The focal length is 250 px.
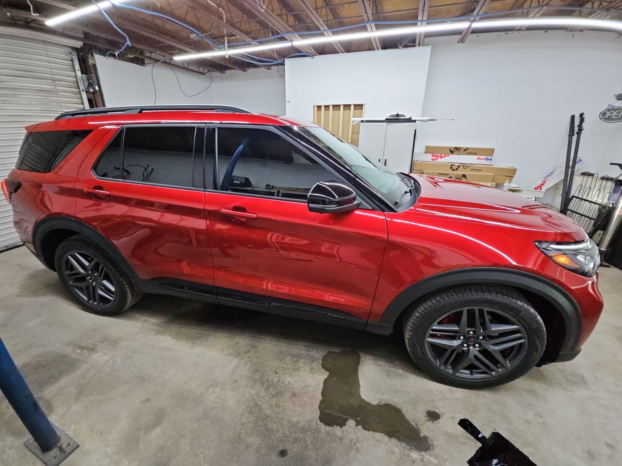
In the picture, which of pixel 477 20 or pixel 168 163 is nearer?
pixel 168 163

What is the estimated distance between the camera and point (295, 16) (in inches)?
158

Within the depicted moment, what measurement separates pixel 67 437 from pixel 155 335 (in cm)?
73

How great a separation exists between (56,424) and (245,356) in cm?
99

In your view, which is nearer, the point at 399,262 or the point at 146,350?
the point at 399,262

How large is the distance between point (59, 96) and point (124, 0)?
2.12 meters

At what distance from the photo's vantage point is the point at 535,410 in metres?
1.42

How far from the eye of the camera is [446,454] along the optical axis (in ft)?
3.93

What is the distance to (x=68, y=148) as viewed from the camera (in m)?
1.82

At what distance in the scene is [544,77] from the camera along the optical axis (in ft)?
15.2

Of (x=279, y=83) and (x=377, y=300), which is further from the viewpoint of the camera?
(x=279, y=83)

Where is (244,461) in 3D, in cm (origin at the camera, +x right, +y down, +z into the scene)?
(-31, 108, 116)

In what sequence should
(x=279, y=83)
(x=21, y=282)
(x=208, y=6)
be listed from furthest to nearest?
(x=279, y=83) > (x=208, y=6) > (x=21, y=282)

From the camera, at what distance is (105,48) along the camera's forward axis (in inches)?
179

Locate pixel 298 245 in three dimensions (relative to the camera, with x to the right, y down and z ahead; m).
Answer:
(-0.07, 0.07, 1.42)

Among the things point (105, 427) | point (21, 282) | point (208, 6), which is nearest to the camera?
point (105, 427)

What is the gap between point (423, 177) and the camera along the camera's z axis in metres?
2.24

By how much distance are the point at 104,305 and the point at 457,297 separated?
2.64m

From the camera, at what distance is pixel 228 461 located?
116 centimetres

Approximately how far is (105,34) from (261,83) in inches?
136

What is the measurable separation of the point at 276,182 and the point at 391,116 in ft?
12.9

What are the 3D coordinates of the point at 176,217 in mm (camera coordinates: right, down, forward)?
(-865, -99, 1575)

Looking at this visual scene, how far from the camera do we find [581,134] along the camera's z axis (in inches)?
186
